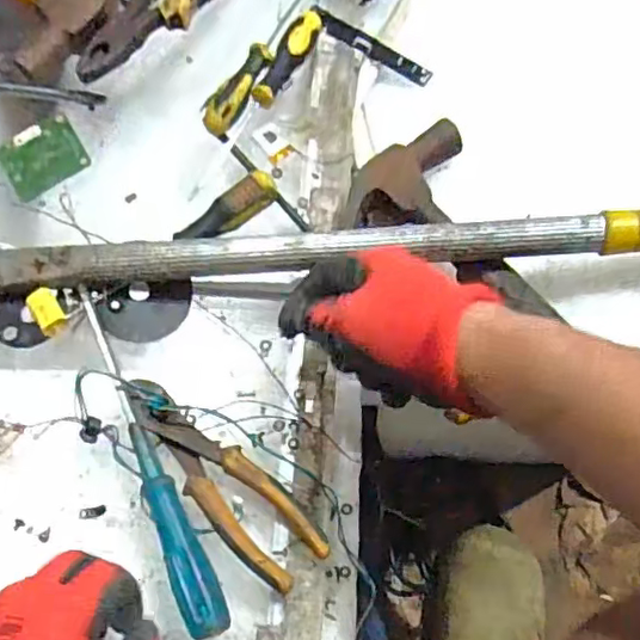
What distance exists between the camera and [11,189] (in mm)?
537

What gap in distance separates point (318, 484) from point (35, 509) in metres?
0.19

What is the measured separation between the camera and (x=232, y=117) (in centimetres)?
54.4

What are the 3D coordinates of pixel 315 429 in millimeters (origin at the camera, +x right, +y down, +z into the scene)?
(-2, 79, 464)

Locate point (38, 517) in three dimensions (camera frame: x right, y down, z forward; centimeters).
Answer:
(-18.5, 13.3, 44.1)

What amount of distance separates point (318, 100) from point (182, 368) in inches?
9.36

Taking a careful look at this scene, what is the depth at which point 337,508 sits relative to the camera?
451 millimetres

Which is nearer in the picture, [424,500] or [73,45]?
[73,45]

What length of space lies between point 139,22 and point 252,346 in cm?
27.6

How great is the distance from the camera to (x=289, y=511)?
42.4cm

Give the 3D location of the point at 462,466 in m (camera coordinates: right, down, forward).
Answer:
(0.155, 0.163, 0.716)

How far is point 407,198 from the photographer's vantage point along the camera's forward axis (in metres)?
0.52

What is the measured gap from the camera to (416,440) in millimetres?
729

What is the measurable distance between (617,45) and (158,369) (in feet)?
1.42

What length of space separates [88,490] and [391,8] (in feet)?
1.49

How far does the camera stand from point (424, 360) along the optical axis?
0.35 meters

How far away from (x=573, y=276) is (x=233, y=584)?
324mm

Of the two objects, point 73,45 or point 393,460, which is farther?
point 393,460

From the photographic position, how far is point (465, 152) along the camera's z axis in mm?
568

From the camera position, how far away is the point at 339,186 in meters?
0.55
